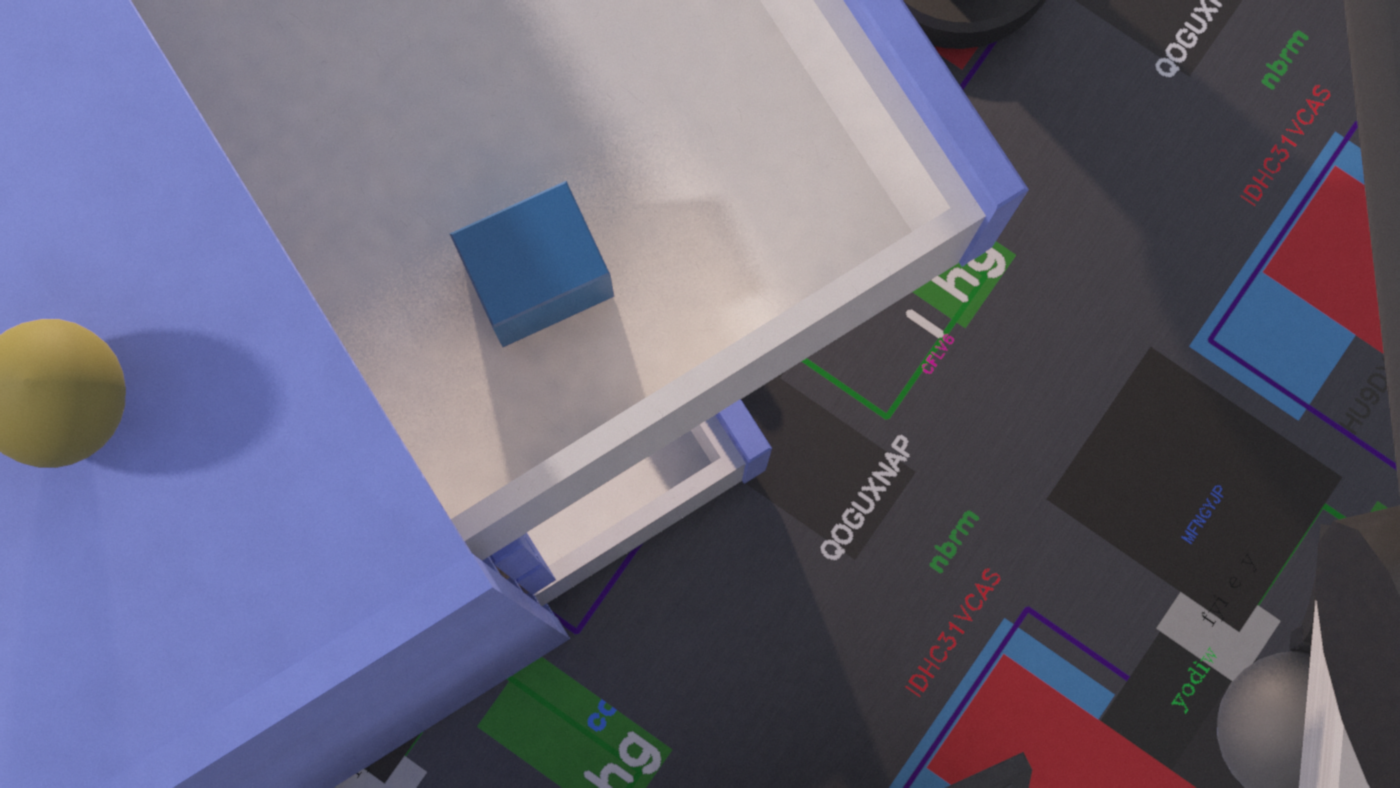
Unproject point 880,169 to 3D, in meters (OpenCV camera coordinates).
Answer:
(0.061, -0.076, 0.773)

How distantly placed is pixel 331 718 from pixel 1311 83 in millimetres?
633

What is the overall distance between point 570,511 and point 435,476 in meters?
0.32

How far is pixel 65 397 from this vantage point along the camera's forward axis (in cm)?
63.0

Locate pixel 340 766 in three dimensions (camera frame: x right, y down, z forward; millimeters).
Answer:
(-155, 160, 975)

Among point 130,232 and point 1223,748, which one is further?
point 1223,748

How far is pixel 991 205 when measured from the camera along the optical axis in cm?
69.7

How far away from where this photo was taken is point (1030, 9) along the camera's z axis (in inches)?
43.57

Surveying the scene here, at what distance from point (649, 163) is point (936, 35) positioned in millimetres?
367

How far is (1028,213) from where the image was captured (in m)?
1.12

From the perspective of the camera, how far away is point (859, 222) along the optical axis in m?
0.78

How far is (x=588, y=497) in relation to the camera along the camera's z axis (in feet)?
3.56

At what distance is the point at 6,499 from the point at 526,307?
174 mm

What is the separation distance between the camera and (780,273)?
2.562ft

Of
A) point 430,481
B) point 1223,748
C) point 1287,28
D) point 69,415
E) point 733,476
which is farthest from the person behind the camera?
point 1287,28

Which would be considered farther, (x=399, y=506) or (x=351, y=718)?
(x=351, y=718)

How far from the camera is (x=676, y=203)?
784mm
